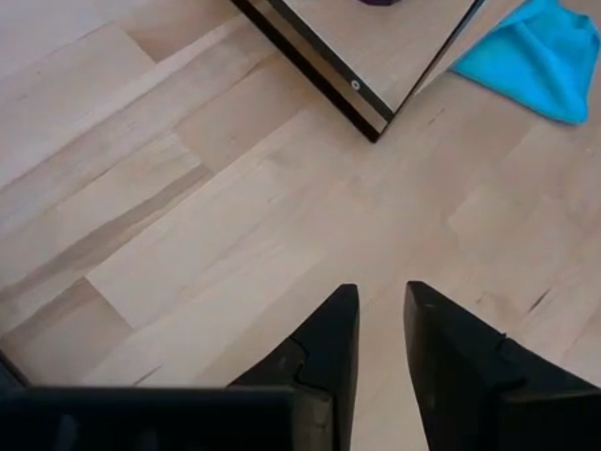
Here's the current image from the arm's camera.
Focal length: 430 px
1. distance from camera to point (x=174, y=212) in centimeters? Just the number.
30.2
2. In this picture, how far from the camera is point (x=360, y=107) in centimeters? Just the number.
32.4
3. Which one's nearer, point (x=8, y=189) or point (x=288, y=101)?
point (x=8, y=189)
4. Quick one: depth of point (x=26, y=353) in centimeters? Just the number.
26.4
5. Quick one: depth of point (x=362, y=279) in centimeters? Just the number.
31.2
